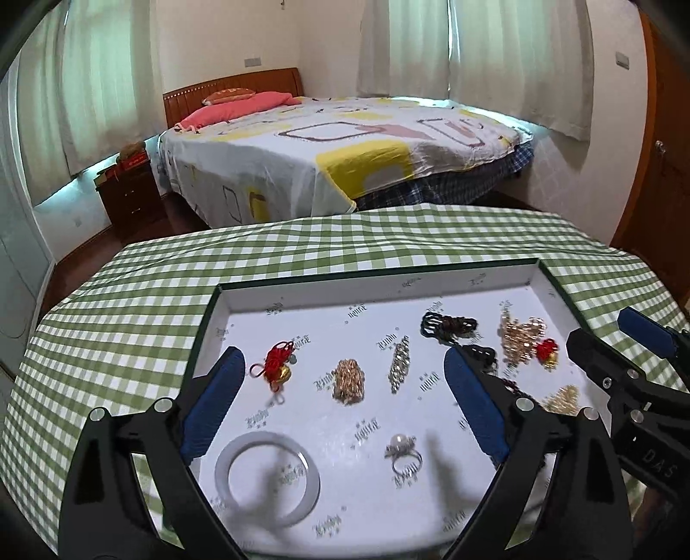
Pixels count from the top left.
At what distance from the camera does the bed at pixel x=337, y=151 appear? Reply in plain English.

43 centimetres, roughly.

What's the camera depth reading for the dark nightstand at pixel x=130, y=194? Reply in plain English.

135 centimetres, roughly.

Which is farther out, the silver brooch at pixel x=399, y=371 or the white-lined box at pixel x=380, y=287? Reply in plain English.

The white-lined box, I'd say.

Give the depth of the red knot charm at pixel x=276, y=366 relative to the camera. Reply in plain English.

Maybe 19 centimetres.

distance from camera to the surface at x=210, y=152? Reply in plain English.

About 70 centimetres.

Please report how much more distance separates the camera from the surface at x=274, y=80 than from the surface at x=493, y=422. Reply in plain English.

Looks like 190 centimetres.

